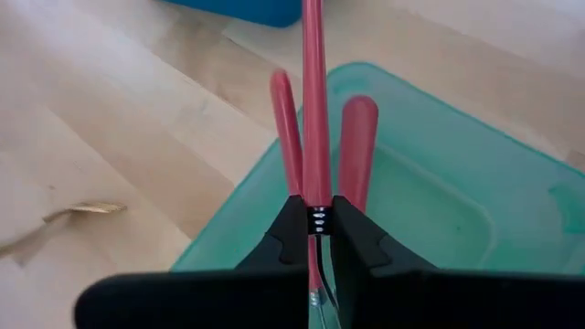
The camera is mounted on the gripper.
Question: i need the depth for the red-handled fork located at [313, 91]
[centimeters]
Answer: 11.1 centimeters

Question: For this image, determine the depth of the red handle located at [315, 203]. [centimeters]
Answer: 9.7 centimeters

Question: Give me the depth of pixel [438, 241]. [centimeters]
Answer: 17.5 centimeters

